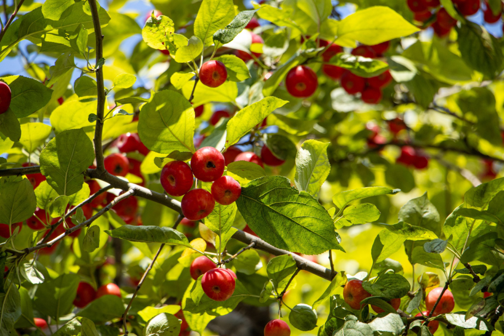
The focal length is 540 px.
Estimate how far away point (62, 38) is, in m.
0.42
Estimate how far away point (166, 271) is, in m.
0.53
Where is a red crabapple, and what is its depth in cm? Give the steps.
Position in the image: (176, 177)
Edge pixels: (175, 161), (177, 195)
Apparent span = √((177 - 175)² + (195 - 161)²) = 34 px
Actual span ≈ 2.4 cm
Depth = focal length × actual span / apparent span = 540 × 2.4 / 34 = 38.1 cm
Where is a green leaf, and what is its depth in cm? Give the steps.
Position in the image: (286, 216)
Edge pixels: (241, 188), (341, 250)
Apparent span = √((341 - 241)² + (250 - 188)²) = 118 px
Actual span ≈ 8.2 cm
Depth = focal length × actual span / apparent span = 540 × 8.2 / 118 = 37.5 cm
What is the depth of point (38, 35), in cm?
42.4
